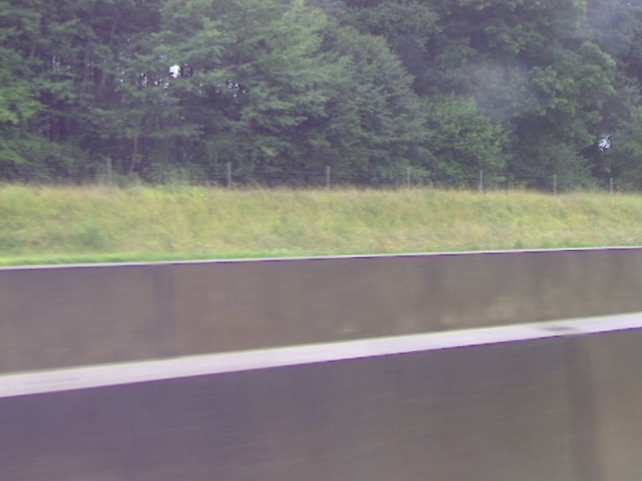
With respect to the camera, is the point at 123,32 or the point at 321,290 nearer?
the point at 321,290

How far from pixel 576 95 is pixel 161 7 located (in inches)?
1332

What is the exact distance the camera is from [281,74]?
4732 centimetres

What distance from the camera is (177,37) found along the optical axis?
143ft

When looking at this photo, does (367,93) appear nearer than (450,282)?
No

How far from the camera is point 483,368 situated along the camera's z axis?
3475 millimetres

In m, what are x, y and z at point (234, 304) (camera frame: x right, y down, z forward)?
(-0.61, 0.43, 6.26)

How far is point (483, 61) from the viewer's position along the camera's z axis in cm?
6336

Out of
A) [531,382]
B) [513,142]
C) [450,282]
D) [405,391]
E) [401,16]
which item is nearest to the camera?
[405,391]

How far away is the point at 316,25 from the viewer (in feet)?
179

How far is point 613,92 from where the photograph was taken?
7833 centimetres

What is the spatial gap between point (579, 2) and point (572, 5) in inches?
18.3

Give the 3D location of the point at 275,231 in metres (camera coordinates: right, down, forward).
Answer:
(-1.63, -0.30, 31.81)

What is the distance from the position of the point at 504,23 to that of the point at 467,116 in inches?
304

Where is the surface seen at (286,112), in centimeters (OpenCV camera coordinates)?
(-188, -650, 4738)

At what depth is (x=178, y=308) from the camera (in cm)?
600

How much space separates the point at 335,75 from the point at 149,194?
21.9 metres

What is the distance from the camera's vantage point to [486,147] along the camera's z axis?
196 feet

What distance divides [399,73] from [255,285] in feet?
168

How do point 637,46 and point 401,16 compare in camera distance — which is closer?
point 401,16

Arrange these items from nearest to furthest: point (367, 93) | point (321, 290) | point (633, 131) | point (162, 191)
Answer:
point (321, 290) < point (162, 191) < point (367, 93) < point (633, 131)

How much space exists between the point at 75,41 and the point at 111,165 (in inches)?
241

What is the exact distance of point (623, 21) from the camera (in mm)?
79722
